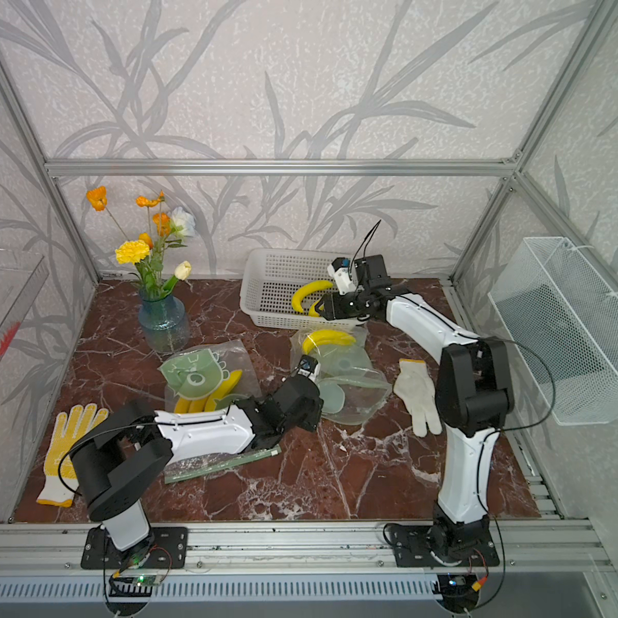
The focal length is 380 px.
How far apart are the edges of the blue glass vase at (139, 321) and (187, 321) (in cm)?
12.1
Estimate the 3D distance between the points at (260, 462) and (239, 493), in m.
0.081
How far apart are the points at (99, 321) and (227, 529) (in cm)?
68.2
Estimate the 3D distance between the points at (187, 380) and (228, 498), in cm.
27.9
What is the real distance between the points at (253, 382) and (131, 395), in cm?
31.4
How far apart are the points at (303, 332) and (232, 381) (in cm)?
23.3
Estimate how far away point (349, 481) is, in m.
0.835
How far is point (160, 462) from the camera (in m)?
0.451
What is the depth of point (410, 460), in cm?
86.3
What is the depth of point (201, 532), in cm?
78.0
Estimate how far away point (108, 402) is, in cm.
95.6
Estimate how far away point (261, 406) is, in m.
0.677
